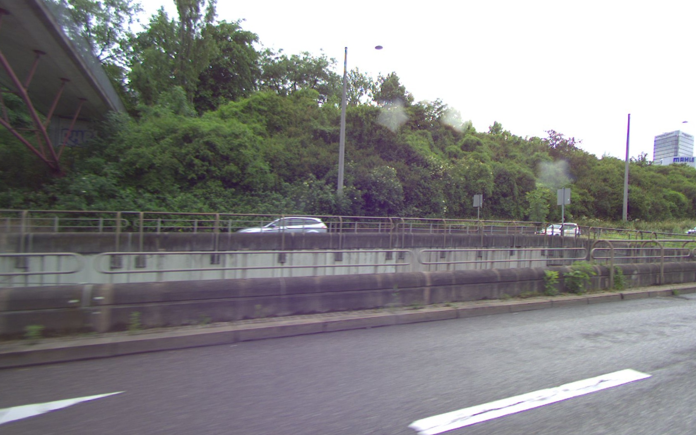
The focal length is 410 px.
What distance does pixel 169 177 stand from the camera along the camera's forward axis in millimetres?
23008

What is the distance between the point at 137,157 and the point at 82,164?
363cm

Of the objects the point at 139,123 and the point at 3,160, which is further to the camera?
the point at 139,123

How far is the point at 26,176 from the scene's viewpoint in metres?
23.4

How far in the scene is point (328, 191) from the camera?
25.1 m

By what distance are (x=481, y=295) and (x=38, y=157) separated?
927 inches

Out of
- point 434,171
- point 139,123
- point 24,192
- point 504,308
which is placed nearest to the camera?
point 504,308

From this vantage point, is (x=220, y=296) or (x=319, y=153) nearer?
(x=220, y=296)

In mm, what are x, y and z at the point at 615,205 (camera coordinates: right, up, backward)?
(28248, 1164, -42079)

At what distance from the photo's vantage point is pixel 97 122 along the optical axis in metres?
23.2

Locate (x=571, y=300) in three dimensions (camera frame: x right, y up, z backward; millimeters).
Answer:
(4899, -1745, -8673)

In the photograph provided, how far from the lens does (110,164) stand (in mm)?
22098

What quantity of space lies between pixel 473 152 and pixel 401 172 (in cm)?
977

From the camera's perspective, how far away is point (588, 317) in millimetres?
6960

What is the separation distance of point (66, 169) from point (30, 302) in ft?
68.0

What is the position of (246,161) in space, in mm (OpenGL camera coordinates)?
(-5951, 3182, -24370)

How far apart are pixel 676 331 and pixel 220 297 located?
6.88 meters

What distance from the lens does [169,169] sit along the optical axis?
22.9 metres

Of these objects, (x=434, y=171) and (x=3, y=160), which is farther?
(x=434, y=171)

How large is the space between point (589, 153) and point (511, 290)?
55.4 meters

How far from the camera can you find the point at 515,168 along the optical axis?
37.2 meters

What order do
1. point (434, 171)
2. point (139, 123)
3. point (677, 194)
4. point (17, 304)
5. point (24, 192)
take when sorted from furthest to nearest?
point (677, 194) → point (434, 171) → point (139, 123) → point (24, 192) → point (17, 304)

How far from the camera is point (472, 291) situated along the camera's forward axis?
8.23 m
